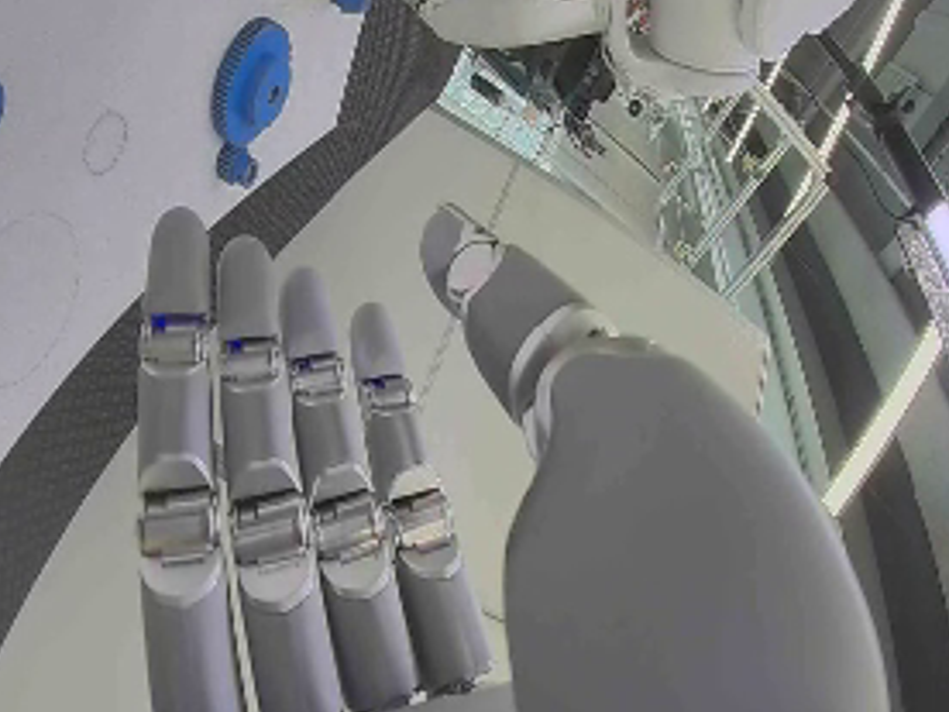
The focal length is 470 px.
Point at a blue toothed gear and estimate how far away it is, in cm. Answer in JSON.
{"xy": [256, 73], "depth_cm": 21.4}
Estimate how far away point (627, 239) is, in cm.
144.9
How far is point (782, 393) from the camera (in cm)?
231.6
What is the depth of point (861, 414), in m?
2.041
